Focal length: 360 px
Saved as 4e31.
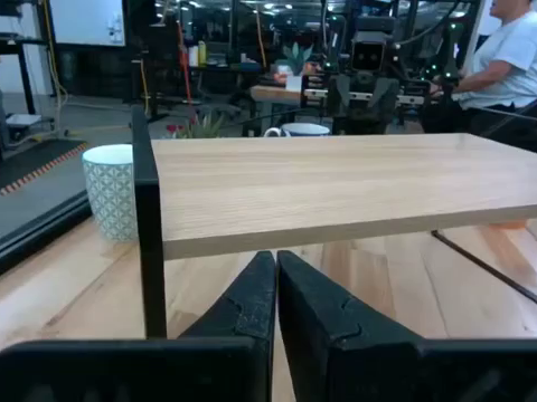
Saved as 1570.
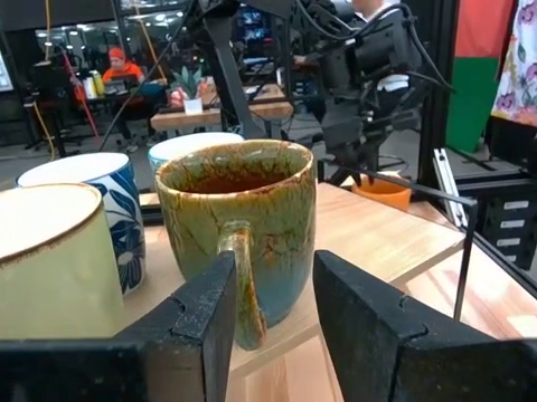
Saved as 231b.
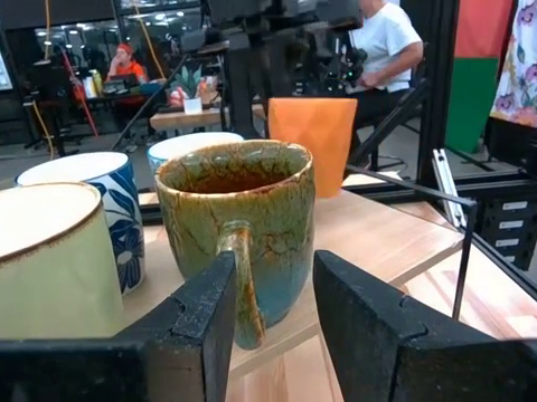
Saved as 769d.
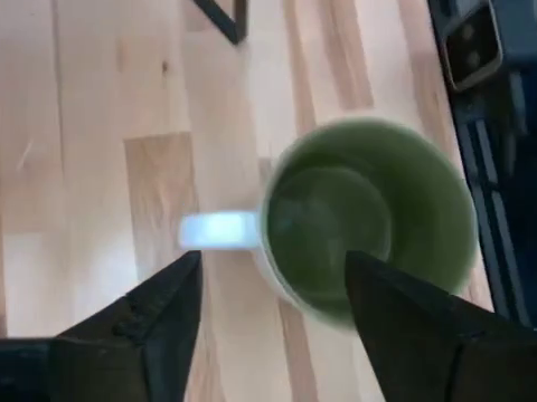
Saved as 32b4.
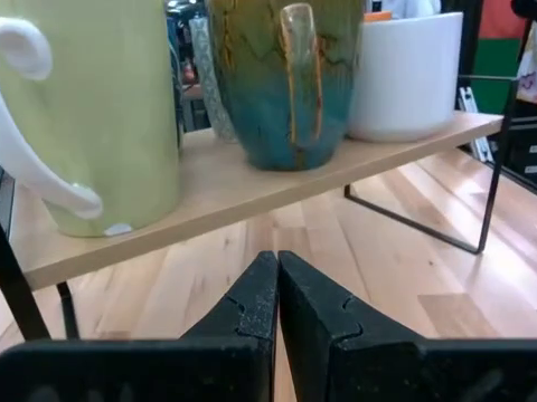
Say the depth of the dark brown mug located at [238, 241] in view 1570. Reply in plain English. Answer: The estimated depth of the dark brown mug located at [238, 241] in view 1570 from the camera is 17.1 cm.
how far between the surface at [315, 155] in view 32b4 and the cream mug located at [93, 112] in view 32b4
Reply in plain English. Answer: distance from the surface at [315, 155] in view 32b4 to the cream mug located at [93, 112] in view 32b4 is roughly 14.2 cm
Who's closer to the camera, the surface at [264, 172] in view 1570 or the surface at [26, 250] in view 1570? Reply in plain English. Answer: Between the surface at [264, 172] in view 1570 and the surface at [26, 250] in view 1570, the one more in the foreground is the surface at [26, 250] in view 1570.
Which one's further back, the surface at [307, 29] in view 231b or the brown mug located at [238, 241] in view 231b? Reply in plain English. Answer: Of the surface at [307, 29] in view 231b and the brown mug located at [238, 241] in view 231b, the one with the larger depth is the surface at [307, 29] in view 231b.
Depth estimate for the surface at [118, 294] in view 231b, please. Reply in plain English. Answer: The range from the camera to the surface at [118, 294] in view 231b is 19.6 cm.
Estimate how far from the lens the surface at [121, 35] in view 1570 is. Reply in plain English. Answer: Looking through the camera, the surface at [121, 35] in view 1570 is about 353.9 cm away.
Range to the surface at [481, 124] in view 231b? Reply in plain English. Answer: The image puts the surface at [481, 124] in view 231b at a depth of 367.1 cm.
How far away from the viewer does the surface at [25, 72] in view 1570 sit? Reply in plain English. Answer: The scene depth at the surface at [25, 72] in view 1570 is 335.5 cm.
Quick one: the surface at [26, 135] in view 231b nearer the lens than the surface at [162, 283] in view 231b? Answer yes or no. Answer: No
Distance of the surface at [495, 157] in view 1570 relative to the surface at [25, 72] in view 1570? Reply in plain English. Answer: The estimated distance from the surface at [495, 157] in view 1570 to the surface at [25, 72] in view 1570 is 465.6 cm.
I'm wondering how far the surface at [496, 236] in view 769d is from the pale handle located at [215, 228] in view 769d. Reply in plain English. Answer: The pale handle located at [215, 228] in view 769d and the surface at [496, 236] in view 769d are 18.5 cm apart.
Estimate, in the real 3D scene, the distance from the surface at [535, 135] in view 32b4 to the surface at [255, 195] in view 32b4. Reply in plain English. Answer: The straight-line distance between the surface at [535, 135] in view 32b4 and the surface at [255, 195] in view 32b4 is 77.4 cm.
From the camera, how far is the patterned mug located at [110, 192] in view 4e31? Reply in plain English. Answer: The camera is separated from the patterned mug located at [110, 192] in view 4e31 by 42.1 cm.
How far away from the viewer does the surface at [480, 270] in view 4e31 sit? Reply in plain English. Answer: The surface at [480, 270] in view 4e31 appears at a camera distance of 46.6 cm.
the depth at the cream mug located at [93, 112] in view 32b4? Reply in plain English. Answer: The distance between the camera and the cream mug located at [93, 112] in view 32b4 comes out to 15.8 cm.
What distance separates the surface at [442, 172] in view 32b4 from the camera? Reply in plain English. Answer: The surface at [442, 172] in view 32b4 has a depth from the camera of 64.3 cm.
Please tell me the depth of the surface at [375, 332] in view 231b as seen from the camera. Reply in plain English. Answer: Looking through the camera, the surface at [375, 332] in view 231b is about 6.9 cm away.
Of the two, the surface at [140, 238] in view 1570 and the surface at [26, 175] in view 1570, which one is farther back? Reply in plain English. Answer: In terms of distance to the camera, between the surface at [140, 238] in view 1570 and the surface at [26, 175] in view 1570 the larger belongs to the surface at [140, 238] in view 1570.
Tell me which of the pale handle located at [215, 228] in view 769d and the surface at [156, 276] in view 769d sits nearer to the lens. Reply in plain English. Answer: Of the pale handle located at [215, 228] in view 769d and the surface at [156, 276] in view 769d, the lower depth value goes to the surface at [156, 276] in view 769d.
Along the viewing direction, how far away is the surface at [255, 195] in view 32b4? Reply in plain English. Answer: Measured from the camera, the surface at [255, 195] in view 32b4 is 22.5 cm away.
